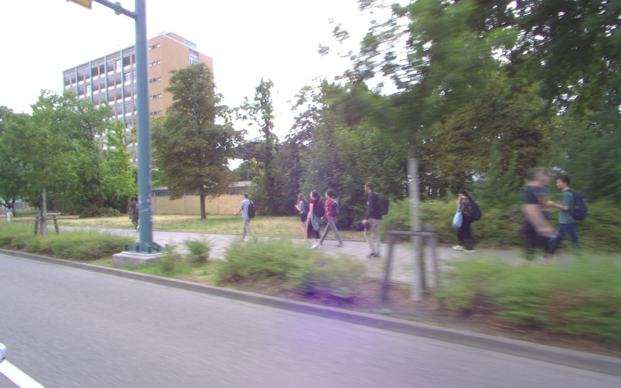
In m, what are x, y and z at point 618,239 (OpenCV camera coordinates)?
(7.13, 1.02, 7.97)

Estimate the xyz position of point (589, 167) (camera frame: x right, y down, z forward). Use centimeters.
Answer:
(742, -68, 924)

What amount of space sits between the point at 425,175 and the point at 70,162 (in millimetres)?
18176

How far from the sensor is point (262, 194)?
31925 millimetres

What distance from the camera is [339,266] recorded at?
6244mm

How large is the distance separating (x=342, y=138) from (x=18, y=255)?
41.2 feet

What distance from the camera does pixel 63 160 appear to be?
42.4 feet

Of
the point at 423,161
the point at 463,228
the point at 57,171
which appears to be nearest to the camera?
the point at 463,228

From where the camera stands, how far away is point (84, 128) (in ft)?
123

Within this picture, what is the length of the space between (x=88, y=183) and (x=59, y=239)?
29316mm

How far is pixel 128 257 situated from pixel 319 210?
17.0ft

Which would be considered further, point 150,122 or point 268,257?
point 150,122

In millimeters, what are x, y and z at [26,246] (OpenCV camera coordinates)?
(-10551, 1894, 13362)

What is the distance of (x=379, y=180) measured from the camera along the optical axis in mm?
15683

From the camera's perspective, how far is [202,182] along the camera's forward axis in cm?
2618

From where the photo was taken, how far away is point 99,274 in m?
8.29

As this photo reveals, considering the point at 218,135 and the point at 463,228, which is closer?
the point at 463,228

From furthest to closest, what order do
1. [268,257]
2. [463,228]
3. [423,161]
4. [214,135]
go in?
[214,135], [423,161], [463,228], [268,257]

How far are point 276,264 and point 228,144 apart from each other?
72.7 ft

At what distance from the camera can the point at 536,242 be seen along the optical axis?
5.37 meters

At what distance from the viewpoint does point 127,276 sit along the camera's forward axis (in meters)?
7.96

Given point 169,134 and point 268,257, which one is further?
point 169,134

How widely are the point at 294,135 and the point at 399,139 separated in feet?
63.0
